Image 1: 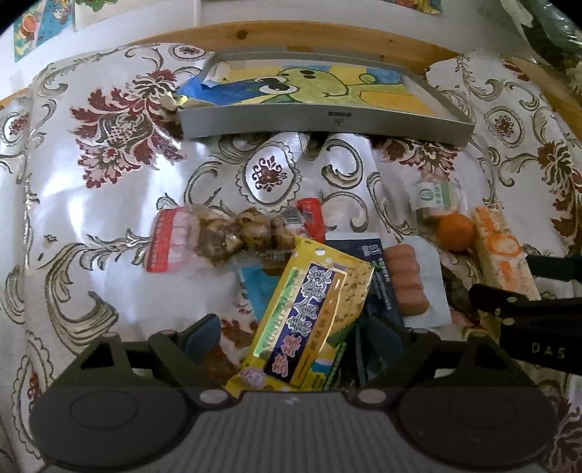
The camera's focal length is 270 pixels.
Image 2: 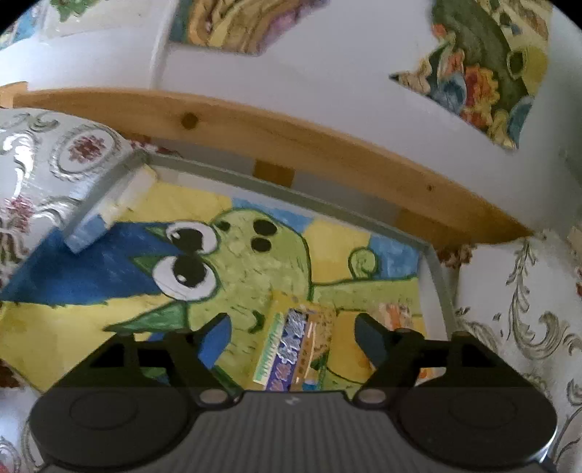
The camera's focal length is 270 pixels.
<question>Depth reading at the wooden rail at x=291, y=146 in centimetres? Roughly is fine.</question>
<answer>About 27 cm.</answer>
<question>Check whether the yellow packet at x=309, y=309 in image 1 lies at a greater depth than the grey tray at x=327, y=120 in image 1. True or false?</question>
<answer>False.</answer>
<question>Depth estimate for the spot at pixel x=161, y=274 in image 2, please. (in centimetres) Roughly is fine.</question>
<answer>Its depth is about 20 cm.</answer>
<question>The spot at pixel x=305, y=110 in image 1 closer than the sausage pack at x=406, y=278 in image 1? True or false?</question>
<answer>False.</answer>
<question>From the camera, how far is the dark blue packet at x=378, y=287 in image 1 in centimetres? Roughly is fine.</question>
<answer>It's roughly 17 cm from the lens.</answer>
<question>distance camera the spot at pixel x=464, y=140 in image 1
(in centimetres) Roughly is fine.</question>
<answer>It's about 27 cm away.</answer>
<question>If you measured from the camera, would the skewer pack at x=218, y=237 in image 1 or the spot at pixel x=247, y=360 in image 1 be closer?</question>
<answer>That's the spot at pixel x=247, y=360 in image 1.</answer>
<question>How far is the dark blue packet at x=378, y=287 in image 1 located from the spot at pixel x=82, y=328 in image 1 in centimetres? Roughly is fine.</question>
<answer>Around 19 cm, point to point.</answer>
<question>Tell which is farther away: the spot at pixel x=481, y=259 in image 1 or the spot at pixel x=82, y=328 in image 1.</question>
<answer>My answer is the spot at pixel x=481, y=259 in image 1.</answer>
